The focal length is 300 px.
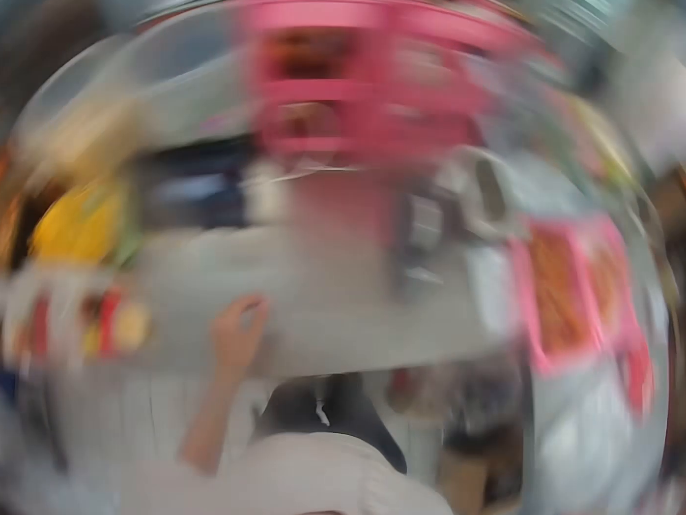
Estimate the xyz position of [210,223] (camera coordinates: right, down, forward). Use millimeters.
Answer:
(-241, -64, 514)

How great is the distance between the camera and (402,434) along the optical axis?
1120 millimetres

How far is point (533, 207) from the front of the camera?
488 mm

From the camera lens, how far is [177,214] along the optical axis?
19.73 inches

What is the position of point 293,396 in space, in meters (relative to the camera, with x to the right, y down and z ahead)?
(-0.198, 0.559, 1.119)

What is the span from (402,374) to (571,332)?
1.424ft

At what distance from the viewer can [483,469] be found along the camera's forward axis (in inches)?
28.58

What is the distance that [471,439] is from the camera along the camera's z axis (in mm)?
810

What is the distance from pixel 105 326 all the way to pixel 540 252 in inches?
31.56

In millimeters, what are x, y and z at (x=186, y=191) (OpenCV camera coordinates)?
(-294, -130, 510)

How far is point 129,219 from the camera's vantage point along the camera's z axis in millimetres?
483

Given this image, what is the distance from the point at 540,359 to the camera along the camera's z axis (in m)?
0.439

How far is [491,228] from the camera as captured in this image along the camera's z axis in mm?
446

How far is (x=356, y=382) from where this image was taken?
1174 mm
